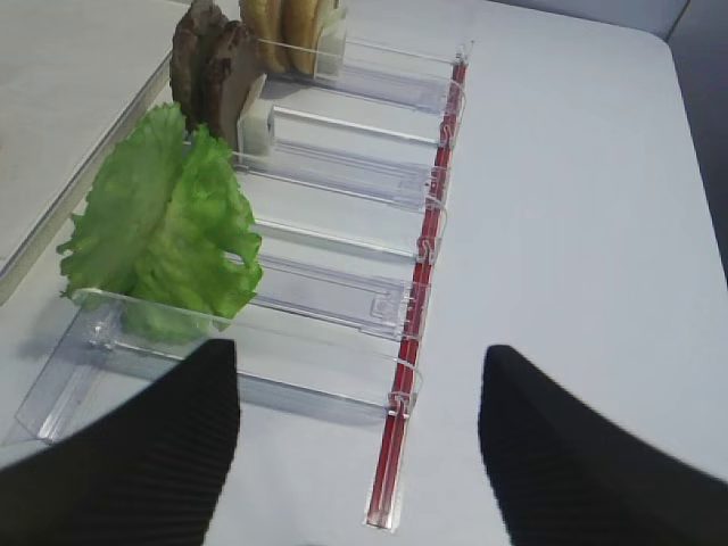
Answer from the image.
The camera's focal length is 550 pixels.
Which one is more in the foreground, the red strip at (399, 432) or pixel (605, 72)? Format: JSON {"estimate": "red strip at (399, 432)"}
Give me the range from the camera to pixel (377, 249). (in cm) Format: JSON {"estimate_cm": 36.6}
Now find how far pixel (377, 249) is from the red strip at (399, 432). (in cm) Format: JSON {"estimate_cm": 12.2}
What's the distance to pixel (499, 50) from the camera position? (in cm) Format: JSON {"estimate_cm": 52.5}
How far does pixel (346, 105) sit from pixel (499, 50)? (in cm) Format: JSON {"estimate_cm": 17.3}
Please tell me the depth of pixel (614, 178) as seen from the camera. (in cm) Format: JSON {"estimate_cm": 43.1}
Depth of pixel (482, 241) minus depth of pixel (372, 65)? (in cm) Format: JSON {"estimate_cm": -11.2}
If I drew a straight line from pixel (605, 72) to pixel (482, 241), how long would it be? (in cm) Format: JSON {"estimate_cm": 25.7}
